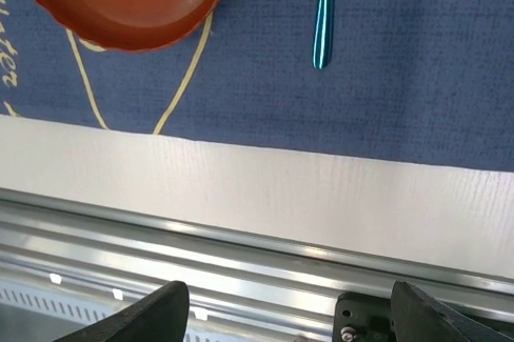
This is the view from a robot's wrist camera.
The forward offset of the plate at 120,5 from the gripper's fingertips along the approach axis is 0.202 m.
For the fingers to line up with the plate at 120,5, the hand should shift 0.112 m left.
